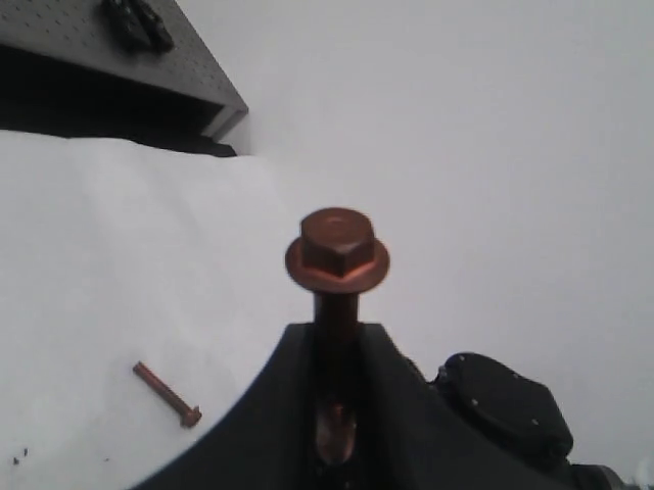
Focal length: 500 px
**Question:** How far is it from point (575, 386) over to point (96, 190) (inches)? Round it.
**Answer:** They're about 26 inches apart.

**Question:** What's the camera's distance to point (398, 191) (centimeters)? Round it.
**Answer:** 78 centimeters or so.

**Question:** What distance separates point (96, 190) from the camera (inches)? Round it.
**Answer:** Close to 21 inches.

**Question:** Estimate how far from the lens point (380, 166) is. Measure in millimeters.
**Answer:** Roughly 792 millimeters.

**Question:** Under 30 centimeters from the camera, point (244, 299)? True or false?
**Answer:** False

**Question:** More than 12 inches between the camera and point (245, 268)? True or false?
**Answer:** True

